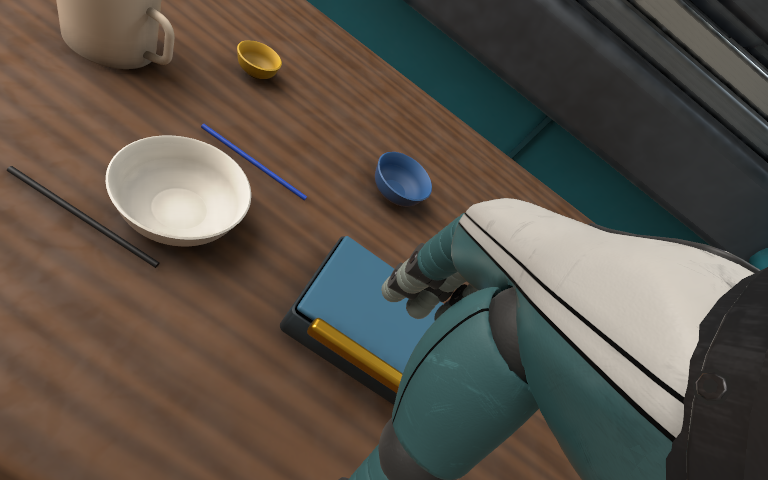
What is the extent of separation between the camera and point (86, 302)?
0.38 meters

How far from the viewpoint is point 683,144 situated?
3.385 feet

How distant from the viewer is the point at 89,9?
0.47m

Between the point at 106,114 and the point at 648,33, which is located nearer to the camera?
the point at 106,114

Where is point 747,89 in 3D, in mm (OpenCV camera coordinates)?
(943, -391, 1042)

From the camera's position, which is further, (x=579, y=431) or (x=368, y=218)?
(x=368, y=218)

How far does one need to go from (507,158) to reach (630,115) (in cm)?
38.5

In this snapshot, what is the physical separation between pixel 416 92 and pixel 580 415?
0.90 meters

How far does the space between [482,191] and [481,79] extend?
56.3 cm

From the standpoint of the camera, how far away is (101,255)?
15.93 inches

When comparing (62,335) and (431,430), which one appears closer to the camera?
(431,430)

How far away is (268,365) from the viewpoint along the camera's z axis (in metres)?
0.42

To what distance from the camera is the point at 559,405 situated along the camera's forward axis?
0.219 feet

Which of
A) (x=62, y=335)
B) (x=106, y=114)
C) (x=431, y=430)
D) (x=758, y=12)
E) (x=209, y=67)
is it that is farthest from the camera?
(x=758, y=12)

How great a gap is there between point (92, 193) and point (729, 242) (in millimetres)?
1486

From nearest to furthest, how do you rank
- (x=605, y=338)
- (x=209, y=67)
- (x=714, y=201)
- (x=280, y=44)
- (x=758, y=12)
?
1. (x=605, y=338)
2. (x=209, y=67)
3. (x=280, y=44)
4. (x=758, y=12)
5. (x=714, y=201)

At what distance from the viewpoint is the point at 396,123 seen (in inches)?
31.02

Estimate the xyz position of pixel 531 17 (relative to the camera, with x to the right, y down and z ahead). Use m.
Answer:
(0.358, -0.540, 0.975)

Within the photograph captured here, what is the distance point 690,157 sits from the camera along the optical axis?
41.15 inches

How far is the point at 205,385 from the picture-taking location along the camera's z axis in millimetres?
387

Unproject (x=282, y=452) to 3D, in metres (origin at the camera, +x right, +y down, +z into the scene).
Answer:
(-0.098, 0.205, 0.388)

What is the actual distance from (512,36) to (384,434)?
3.665 feet

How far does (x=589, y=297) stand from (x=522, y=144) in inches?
51.50
